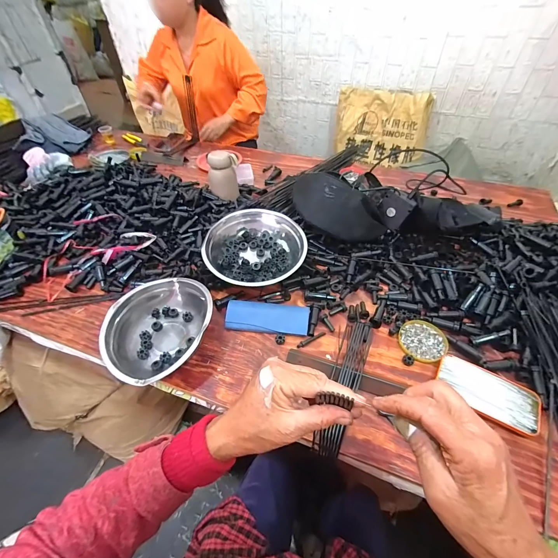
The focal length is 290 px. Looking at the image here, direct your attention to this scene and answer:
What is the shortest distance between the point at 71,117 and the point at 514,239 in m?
1.704

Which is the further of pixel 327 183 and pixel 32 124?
pixel 32 124

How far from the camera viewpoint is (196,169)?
1.078 m

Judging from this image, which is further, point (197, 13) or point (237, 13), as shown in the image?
point (237, 13)

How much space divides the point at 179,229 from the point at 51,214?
380mm

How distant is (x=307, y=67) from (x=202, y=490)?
2046 millimetres

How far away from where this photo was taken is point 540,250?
0.685 metres

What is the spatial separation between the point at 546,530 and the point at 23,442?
152.2 centimetres

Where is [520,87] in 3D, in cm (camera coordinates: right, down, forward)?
(112.3, -89.0, 135.3)

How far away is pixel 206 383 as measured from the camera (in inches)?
19.94

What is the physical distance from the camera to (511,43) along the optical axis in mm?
1266

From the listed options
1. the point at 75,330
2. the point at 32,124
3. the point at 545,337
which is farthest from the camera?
the point at 32,124

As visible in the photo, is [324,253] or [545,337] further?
[324,253]

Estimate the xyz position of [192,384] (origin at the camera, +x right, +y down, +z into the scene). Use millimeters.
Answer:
(-149, 184, 505)

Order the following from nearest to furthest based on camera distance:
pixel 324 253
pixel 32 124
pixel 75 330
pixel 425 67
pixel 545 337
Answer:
1. pixel 545 337
2. pixel 75 330
3. pixel 324 253
4. pixel 32 124
5. pixel 425 67

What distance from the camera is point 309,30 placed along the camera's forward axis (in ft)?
4.925

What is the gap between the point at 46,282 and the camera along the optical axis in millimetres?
672

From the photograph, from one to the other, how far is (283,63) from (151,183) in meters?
1.255

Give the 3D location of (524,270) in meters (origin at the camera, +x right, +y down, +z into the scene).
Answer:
(0.519, -0.018, 0.616)

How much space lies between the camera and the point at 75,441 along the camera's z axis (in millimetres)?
1097

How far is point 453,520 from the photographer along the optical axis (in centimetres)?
21.3

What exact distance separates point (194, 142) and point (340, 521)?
1.369 meters

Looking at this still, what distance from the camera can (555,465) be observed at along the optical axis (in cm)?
41.3
